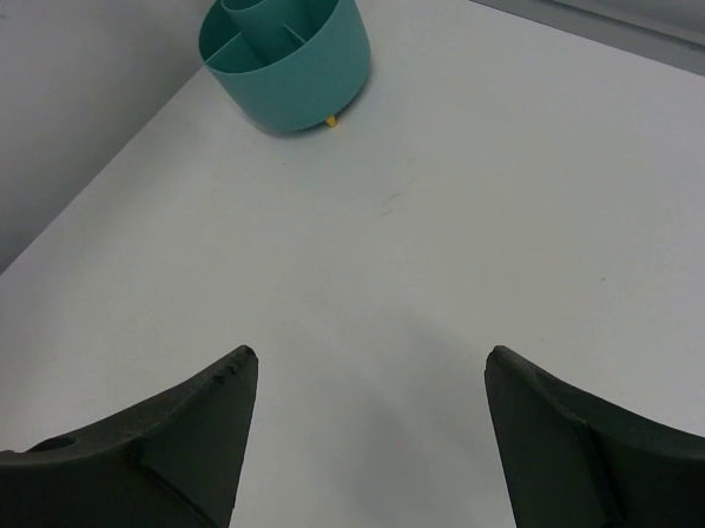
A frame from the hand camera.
the teal cup at <291, 59> left or right of hand ... Left
the teal cup at <291, 59> forward distance from tips along the tool axis ... 30.3 cm
